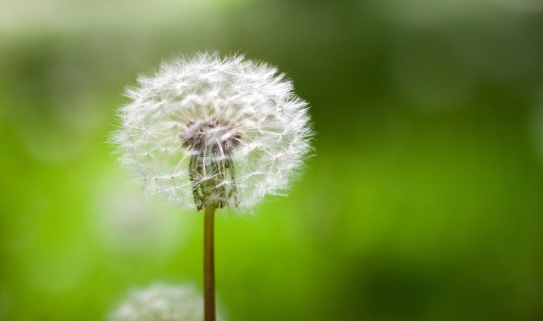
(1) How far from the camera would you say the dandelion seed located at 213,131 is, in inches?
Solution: 5.3 in.
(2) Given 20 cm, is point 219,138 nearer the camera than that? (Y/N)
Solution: Y.
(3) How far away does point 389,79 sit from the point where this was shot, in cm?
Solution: 17.9 cm.
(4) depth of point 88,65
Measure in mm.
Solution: 179 mm.
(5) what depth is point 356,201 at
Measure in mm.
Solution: 179 mm.
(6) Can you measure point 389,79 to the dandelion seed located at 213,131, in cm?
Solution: 6.7 cm.
